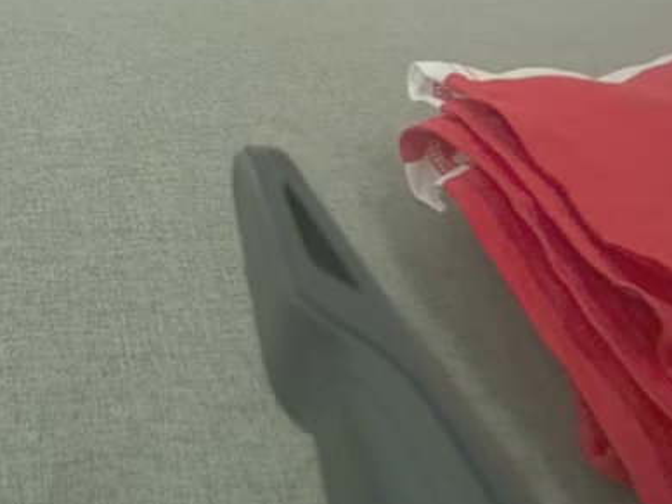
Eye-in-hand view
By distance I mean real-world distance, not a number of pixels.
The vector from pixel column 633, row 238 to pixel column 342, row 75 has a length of 6.7 inches.
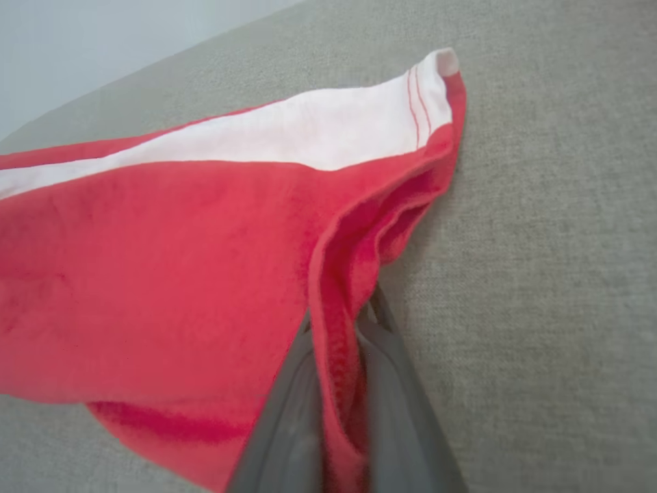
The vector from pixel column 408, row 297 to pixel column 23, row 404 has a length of 8.0 inches.
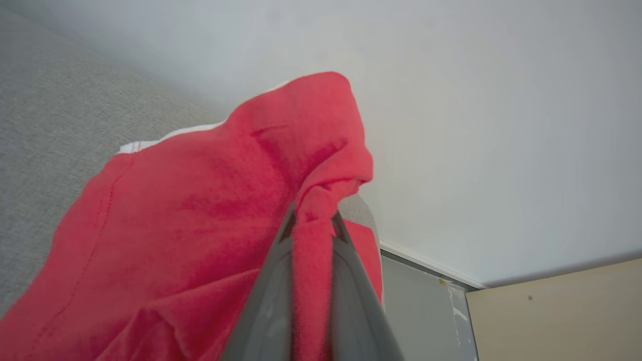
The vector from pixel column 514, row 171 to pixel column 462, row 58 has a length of 10.0 inches.
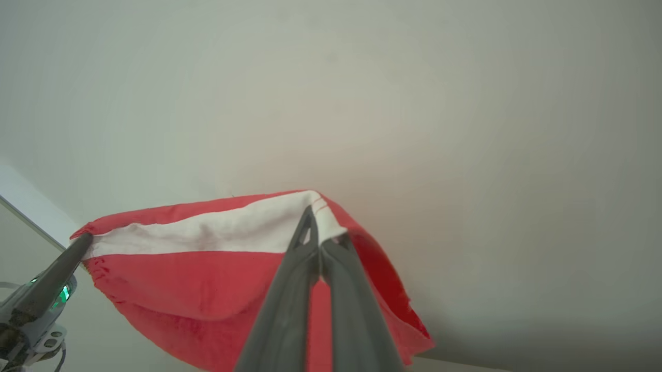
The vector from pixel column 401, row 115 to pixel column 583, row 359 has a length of 15.9 inches.
